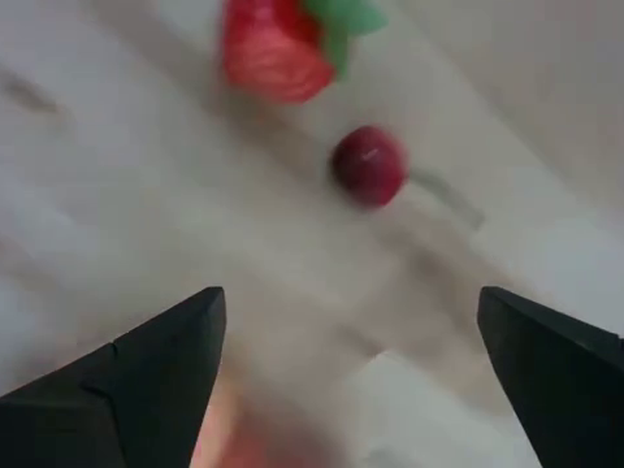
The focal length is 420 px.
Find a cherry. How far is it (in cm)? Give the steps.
Position in the image: (368, 165)
Edge pixels: (343, 138), (397, 193)
Size in the image = sqrt((397 - 343)^2 + (193 - 138)^2) = 77 px
Physical size: about 2.3 cm
Distance from the camera = focal length * physical size / size in the image = 420 * 2.3 / 77 = 12.5 cm
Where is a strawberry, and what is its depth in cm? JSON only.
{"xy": [281, 47], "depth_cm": 10.0}
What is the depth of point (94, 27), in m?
0.12
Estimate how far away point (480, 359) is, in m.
0.17
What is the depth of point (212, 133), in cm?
13.7
